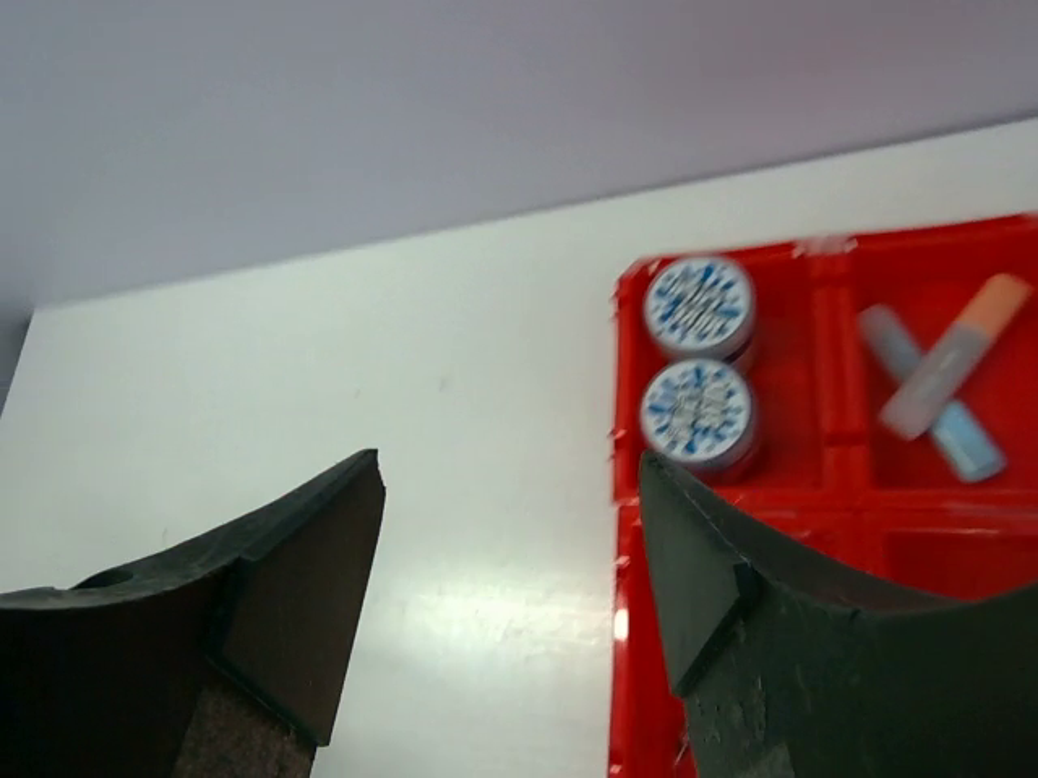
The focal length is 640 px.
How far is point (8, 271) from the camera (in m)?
0.641
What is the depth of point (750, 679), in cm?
7.2
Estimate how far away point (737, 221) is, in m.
0.464
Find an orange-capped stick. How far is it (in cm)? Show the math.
Pixel: (917, 404)
Edge pixels: (939, 340), (973, 368)
Size in pixels = sqrt((973 - 939)^2 + (368 - 340)^2) = 44 px
True size: about 2.4 cm
Distance = focal length * true size / size in pixels = 640 * 2.4 / 44 = 34.9 cm
